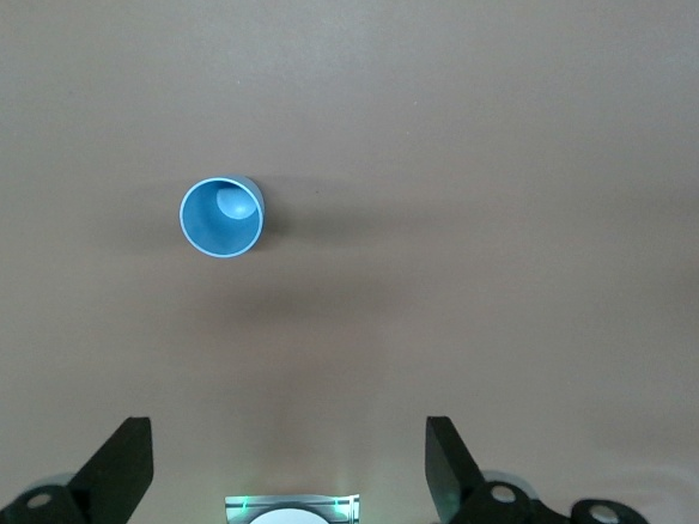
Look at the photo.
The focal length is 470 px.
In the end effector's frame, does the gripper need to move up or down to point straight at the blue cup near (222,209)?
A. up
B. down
A.
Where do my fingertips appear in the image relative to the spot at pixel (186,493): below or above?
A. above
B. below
A.
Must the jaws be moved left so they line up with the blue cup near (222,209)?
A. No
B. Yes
B.
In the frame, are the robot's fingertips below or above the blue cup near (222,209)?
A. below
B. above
A.
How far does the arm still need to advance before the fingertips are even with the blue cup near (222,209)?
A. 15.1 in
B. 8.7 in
A.
